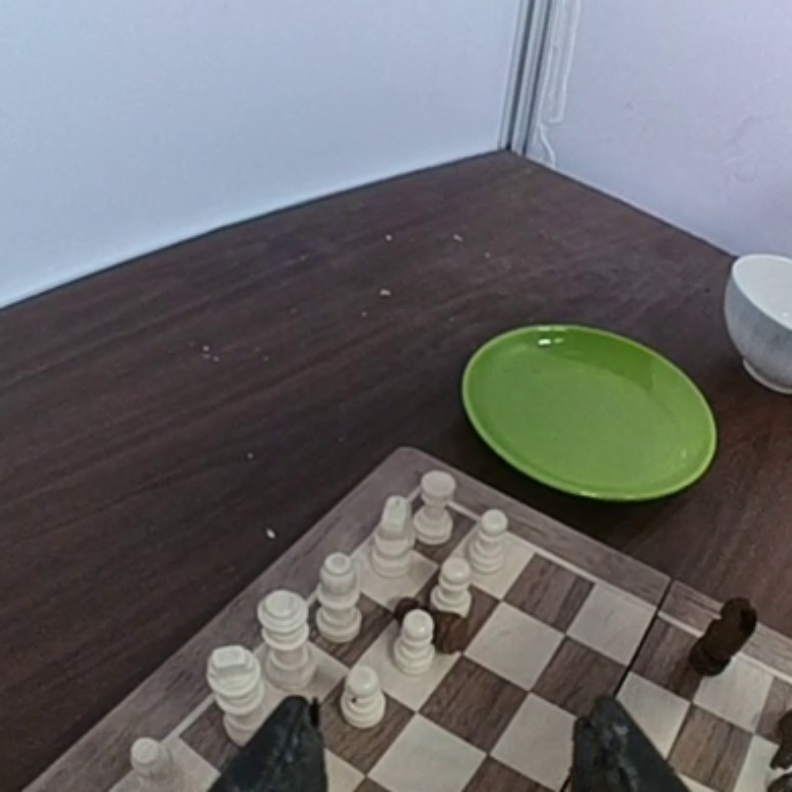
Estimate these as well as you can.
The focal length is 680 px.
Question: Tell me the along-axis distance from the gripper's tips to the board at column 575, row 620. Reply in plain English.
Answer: 0.135 m from the fingertips.

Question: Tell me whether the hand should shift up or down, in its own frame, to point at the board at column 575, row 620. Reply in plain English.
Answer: Shift down.

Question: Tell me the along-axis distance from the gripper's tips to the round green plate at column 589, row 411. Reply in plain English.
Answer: 0.291 m from the fingertips.

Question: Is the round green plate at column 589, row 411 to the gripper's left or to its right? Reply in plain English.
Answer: Right, judging by the image.

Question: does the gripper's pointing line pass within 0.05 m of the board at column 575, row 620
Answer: no

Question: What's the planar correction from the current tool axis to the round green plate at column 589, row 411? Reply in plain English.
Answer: Move 0.082 m right and 0.096 m down.

